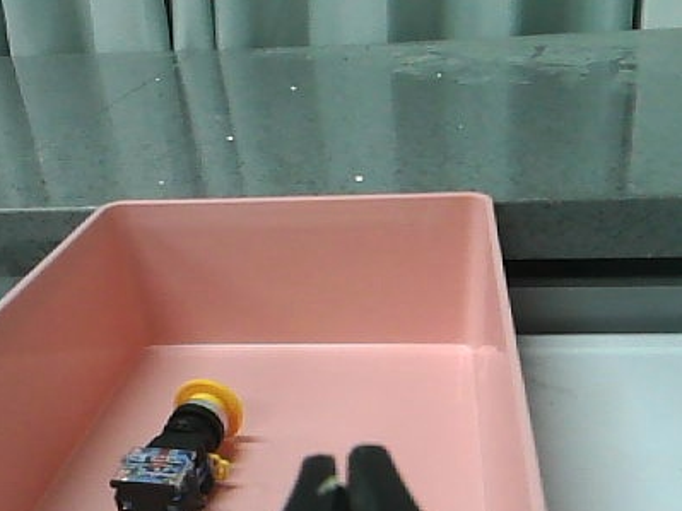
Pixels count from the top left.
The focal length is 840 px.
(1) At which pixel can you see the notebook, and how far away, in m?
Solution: not found
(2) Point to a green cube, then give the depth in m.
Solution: not found
(3) I need to know which is nearer the camera, point (349,404) or point (547,4).
Solution: point (349,404)
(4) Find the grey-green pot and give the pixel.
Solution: grey-green pot not visible
